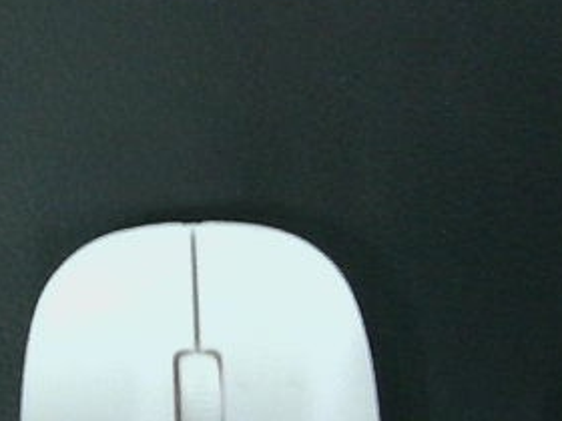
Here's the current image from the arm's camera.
[request] In terms of depth, which comes first from the camera: the point at (322, 369) or the point at (534, 165)?
[reply] The point at (322, 369)
[request] What is the Euclidean distance between the point at (376, 313) and the point at (103, 19)?
[reply] About 0.071 m
[request] Distance, the point at (205, 249) to the point at (197, 201)?
[reply] About 0.017 m
[request] What's the depth to the point at (376, 313)?
[reply] About 0.169 m
[request] Estimate depth: the point at (9, 367).
[reply] About 0.162 m
[request] How far is the point at (205, 249) from where the picture was taken?
[reply] About 0.150 m
[request] Compute the depth of the point at (103, 19) in camera coordinates.
[reply] About 0.160 m
